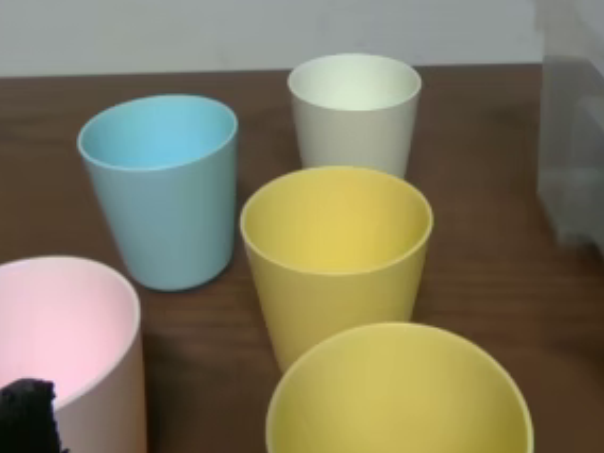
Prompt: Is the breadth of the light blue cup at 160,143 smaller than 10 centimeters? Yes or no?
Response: yes

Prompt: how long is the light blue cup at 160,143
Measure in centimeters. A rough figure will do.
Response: 10

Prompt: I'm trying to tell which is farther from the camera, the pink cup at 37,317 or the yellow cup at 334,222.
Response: yellow cup

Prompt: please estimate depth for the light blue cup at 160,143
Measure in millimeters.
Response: 365

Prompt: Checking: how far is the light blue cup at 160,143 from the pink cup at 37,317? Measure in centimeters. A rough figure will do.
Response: 13

